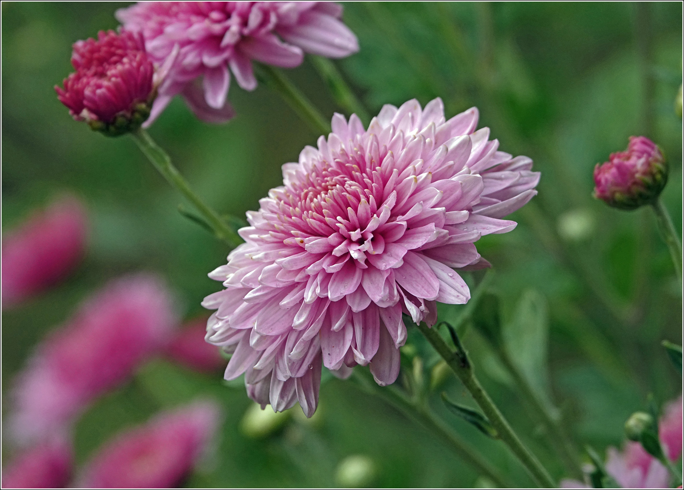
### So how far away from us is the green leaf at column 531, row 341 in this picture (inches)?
10.2 inches

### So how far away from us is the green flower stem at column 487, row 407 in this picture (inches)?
7.8 inches

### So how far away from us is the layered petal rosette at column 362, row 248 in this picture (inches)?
7.6 inches

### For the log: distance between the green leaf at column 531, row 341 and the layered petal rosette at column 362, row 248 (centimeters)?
8.3 centimeters

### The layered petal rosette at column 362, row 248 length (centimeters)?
6.4 centimeters

